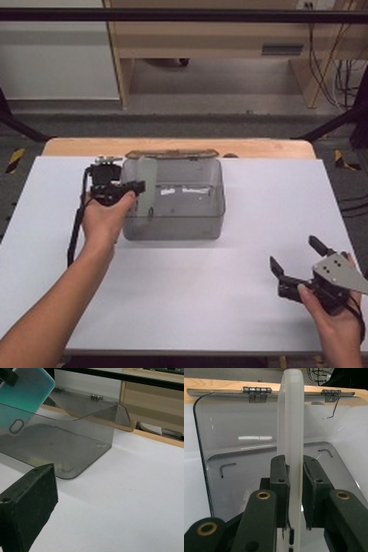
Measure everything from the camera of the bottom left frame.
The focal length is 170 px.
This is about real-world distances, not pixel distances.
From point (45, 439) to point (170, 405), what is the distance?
129.1 centimetres

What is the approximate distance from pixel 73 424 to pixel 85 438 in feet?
0.136

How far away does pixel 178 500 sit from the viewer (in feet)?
0.780

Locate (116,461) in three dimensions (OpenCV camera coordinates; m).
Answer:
(0.049, 0.002, 0.328)

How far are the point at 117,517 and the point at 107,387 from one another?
4.691ft

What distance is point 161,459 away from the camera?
0.340 m

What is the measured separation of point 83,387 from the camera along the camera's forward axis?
157.4 centimetres

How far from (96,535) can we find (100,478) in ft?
0.350

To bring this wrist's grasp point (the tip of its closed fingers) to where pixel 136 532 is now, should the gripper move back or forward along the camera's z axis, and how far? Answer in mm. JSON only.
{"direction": "forward", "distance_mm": 83}

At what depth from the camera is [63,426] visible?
22.6 centimetres

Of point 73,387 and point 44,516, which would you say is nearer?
point 44,516

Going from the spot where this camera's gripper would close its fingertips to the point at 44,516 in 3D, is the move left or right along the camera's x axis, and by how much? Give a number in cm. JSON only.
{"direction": "left", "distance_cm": 4.7}

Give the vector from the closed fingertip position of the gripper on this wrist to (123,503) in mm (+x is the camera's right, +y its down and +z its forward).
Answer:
(19, 56, 122)

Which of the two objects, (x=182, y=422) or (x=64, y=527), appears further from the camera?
(x=182, y=422)

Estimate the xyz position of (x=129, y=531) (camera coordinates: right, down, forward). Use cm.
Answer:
(4.4, 8.6, 19.4)

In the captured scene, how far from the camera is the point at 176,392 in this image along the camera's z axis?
1187 mm

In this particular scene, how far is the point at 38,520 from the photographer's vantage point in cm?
7.9

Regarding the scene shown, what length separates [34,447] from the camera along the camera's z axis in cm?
27.2

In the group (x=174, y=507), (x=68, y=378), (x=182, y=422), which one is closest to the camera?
(x=174, y=507)

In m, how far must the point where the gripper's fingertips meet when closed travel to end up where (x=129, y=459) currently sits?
0.231

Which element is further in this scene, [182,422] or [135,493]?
[182,422]

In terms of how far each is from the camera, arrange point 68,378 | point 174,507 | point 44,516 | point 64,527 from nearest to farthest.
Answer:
point 44,516 < point 64,527 < point 174,507 < point 68,378

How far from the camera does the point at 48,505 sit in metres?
0.089

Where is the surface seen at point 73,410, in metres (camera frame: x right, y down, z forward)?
(-0.044, -0.119, 0.411)

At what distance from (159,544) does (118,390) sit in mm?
1422

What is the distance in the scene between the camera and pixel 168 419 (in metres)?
1.323

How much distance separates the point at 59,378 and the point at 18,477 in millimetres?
1622
